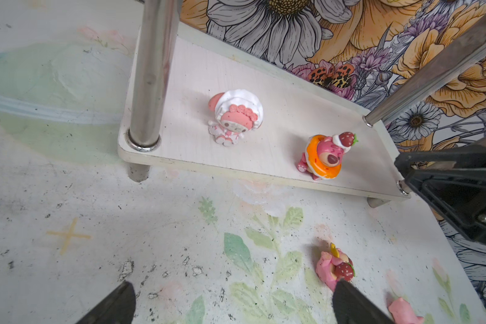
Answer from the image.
[request] The toy at (236, 106) length (centimeters)?
[reply] 6.5 centimetres
[request] Report the depth value at the yellow cross. (in centimeters)
[reply] 19.1 centimetres
